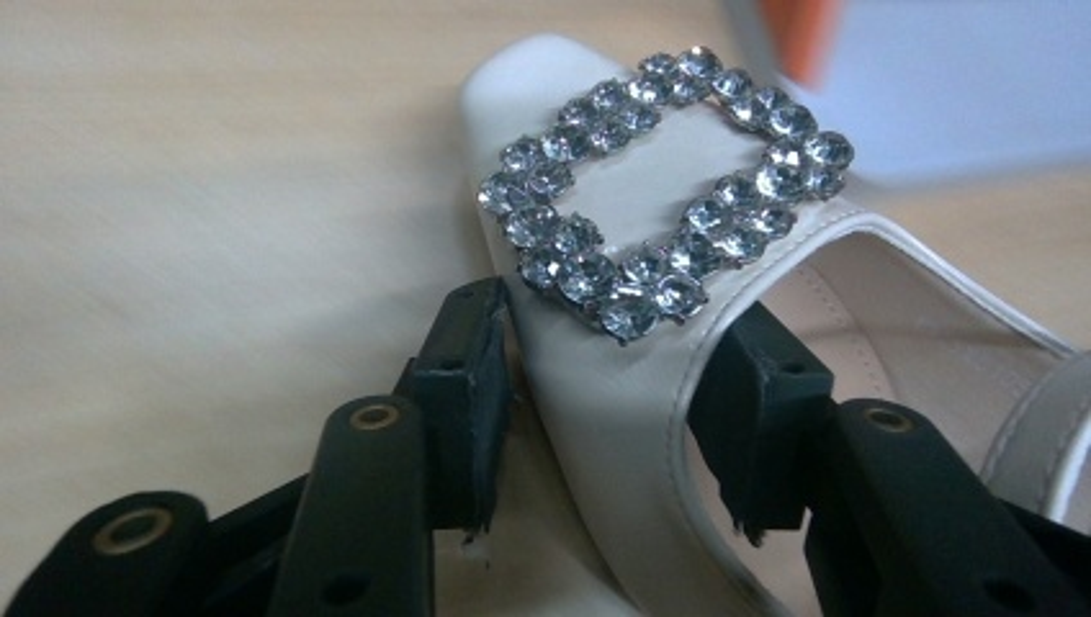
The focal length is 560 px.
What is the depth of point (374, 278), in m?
0.12
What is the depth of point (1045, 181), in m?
0.16
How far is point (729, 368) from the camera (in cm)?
8.2
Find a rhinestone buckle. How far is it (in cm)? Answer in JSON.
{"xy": [626, 294], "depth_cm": 8.2}
